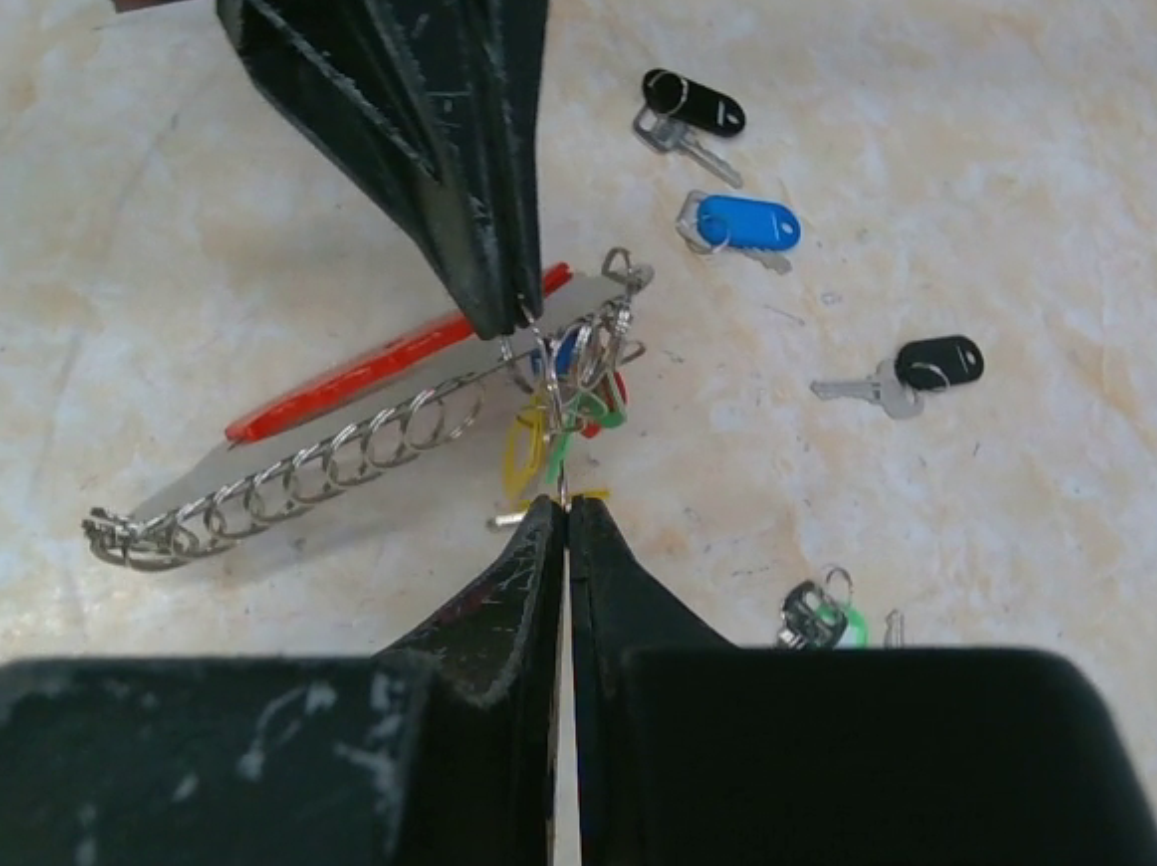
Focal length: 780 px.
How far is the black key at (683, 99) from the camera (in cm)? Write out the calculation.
True span ≈ 4.8 cm
Edge pixels: (641, 84), (744, 121)
Span in pixels = √((744 − 641)² + (121 − 84)²) = 109 px
Depth = focal length × true span / span in pixels = 780 × 4.8 / 109 = 34.3 cm
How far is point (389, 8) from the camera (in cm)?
12.0
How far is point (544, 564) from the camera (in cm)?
10.7
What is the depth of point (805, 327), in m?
0.33
